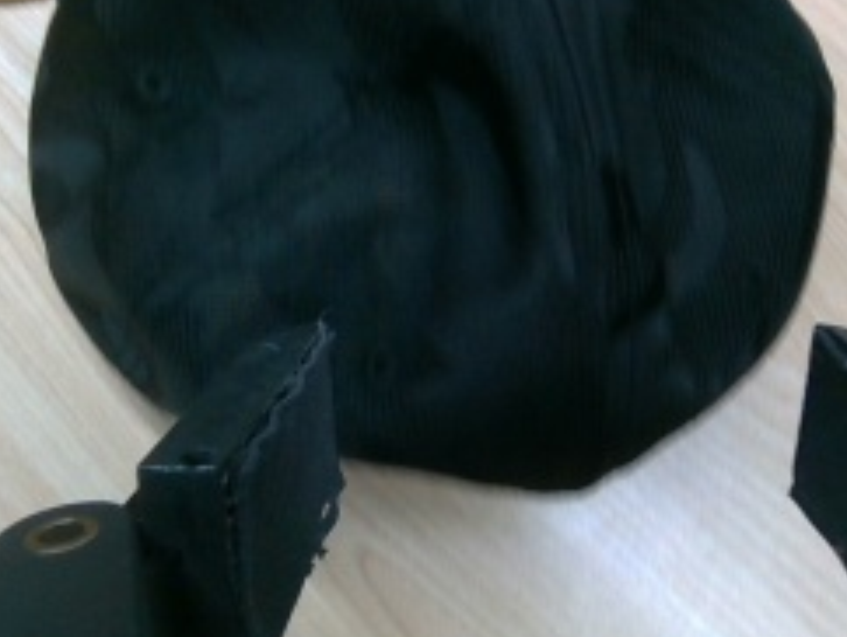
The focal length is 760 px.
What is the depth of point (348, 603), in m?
0.215
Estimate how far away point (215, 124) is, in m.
0.138
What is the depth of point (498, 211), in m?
0.125
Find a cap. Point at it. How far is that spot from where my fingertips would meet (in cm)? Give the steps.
Where the fingertips would meet: pixel (562, 369), depth ≈ 11.2 cm
Cap: pixel (446, 169), depth ≈ 12.7 cm
Ahead = object depth − fingertip depth = 12.7 − 11.2 = 1.5 cm
Right of the fingertips ≈ -1.8 cm
Down from the fingertips ≈ -3.2 cm
Straight-line distance = √(ahead² + right² + down²) = √(1.5² + (-1.8)² + (-3.2)²) = 4.0 cm
